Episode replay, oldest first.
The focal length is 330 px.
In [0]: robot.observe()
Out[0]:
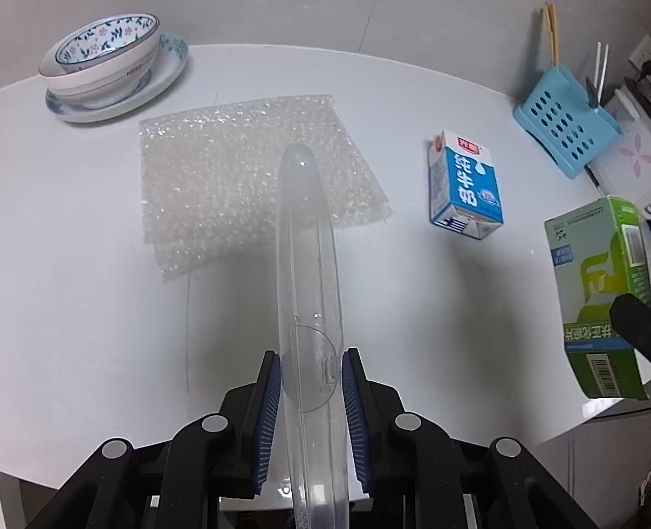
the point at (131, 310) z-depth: 9.0 inches
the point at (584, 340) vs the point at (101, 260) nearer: the point at (584, 340)
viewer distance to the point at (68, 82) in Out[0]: 8.8 inches
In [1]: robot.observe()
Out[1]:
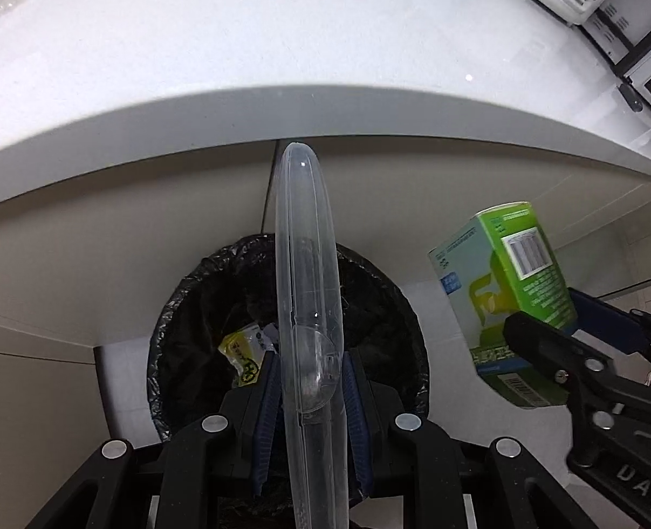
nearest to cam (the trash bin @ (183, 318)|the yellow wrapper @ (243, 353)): the trash bin
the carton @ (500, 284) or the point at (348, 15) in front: the carton @ (500, 284)
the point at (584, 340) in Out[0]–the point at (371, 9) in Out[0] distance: 18.3 inches
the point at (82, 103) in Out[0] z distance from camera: 10.4 inches
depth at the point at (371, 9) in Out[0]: 14.4 inches
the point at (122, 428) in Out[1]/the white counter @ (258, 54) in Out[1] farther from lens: the point at (122, 428) in Out[1]
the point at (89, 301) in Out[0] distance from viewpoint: 8.7 inches
